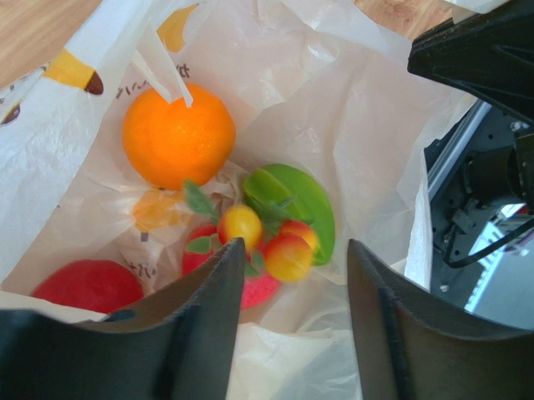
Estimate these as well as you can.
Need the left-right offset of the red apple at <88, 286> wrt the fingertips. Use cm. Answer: Probably 13.3 cm to the left.
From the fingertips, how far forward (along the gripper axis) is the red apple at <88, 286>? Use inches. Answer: About 0.9 in.
